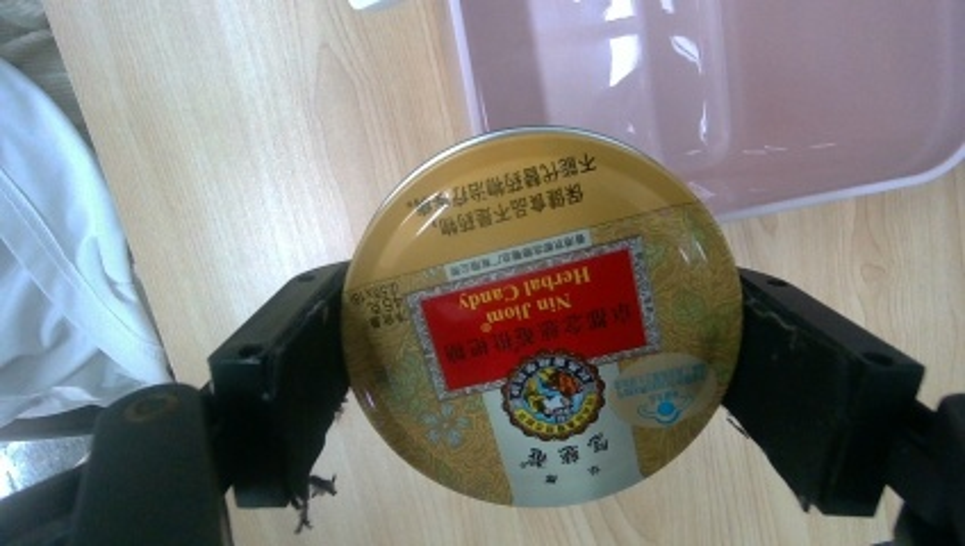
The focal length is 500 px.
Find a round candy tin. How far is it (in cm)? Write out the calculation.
Position in the image: (540, 315)
Edges: (344, 316), (740, 316)
Size in the image = 740 - 344 = 396 px
Real size ≈ 6.7 cm
Depth = focal length × real size / size in the image = 500 × 6.7 / 396 = 8.5 cm
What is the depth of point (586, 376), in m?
0.084
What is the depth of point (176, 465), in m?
0.054
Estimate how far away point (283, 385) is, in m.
0.068
